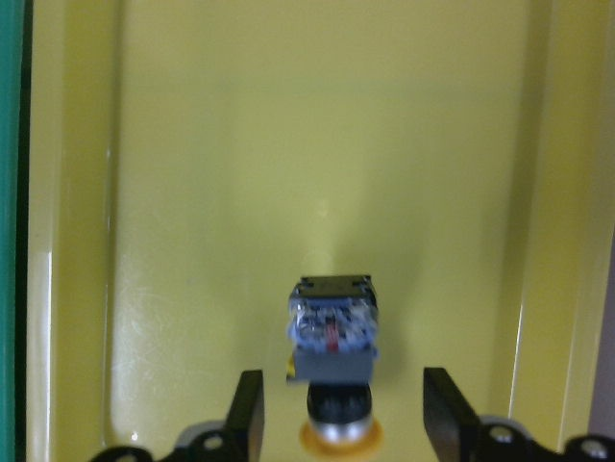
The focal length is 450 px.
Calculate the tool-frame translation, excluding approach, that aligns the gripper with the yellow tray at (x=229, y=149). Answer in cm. left by 5.3 cm and up by 9.1 cm
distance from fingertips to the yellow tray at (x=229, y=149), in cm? 12.9 cm
